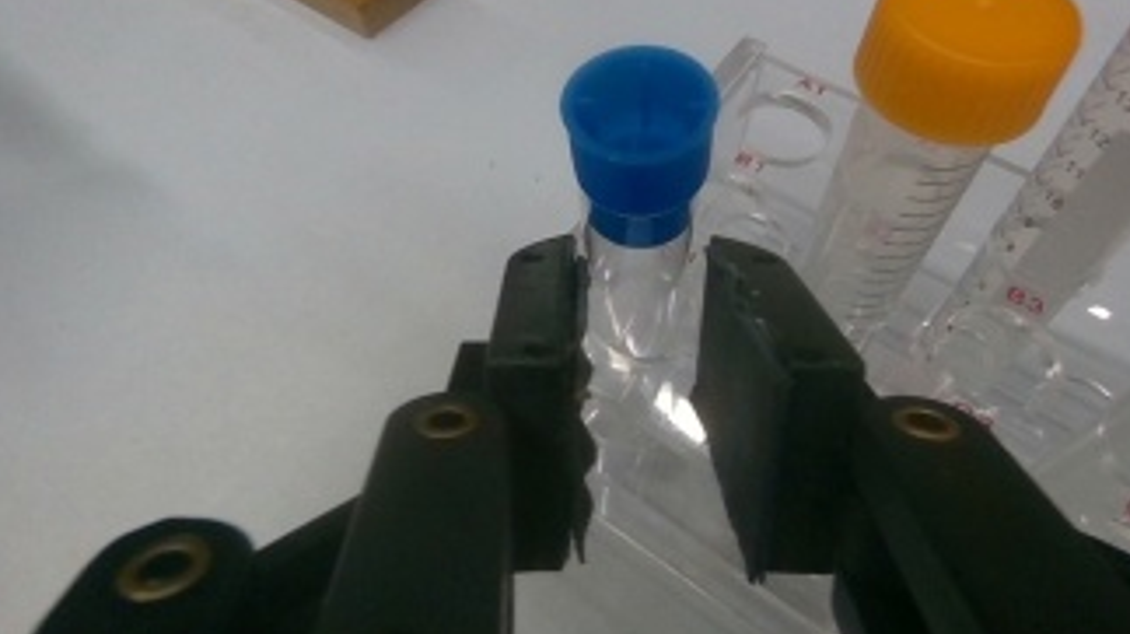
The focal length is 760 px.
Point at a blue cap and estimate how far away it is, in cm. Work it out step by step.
Location: (641, 99)
Endpoints: (573, 162), (712, 128)
Size in pixels = √((712 - 573)² + (162 - 128)²) = 143 px
Physical size ≈ 1.2 cm
Depth = focal length × physical size / size in pixels = 760 × 1.2 / 143 = 6.4 cm
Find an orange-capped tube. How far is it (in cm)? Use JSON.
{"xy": [970, 40], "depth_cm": 7.7}
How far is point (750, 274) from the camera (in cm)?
9.0
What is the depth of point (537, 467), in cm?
7.6
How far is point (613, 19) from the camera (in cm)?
26.6
